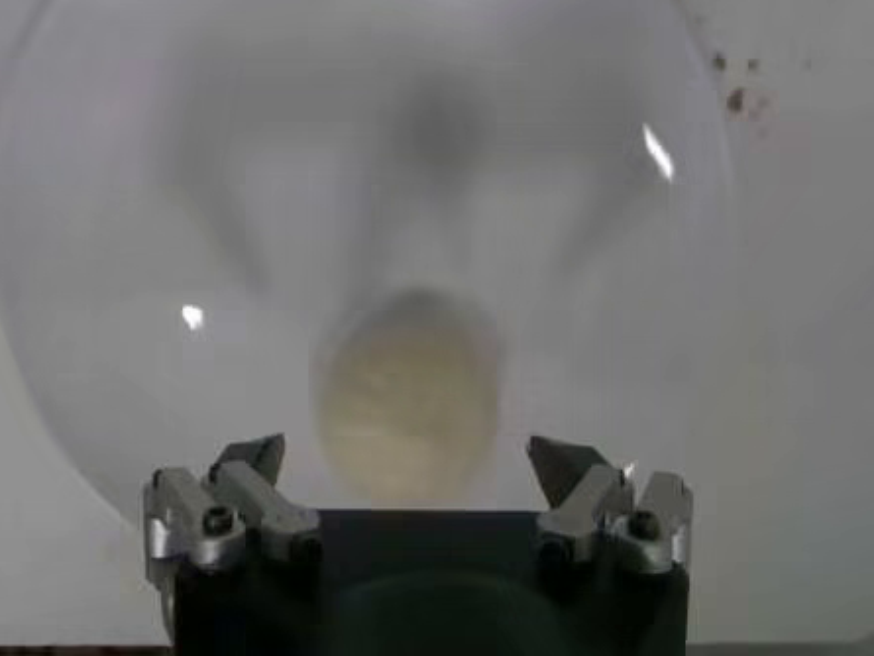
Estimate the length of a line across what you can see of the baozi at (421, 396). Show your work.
Real span ≈ 8.8 cm
Edge pixels: (315, 396), (497, 396)
Apparent span = 497 - 315 = 182 px
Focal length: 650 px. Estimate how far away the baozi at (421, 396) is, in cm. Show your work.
Depth = focal length · real span / apparent span = 650 · 8.8 / 182 = 31.4 cm
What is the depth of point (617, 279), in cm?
31.4
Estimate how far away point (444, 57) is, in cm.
28.3
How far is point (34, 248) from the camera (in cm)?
26.8
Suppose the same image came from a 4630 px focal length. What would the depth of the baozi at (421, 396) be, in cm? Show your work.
Depth = focal length · real span / apparent span = 4630 · 8.8 / 182 = 223.9 cm
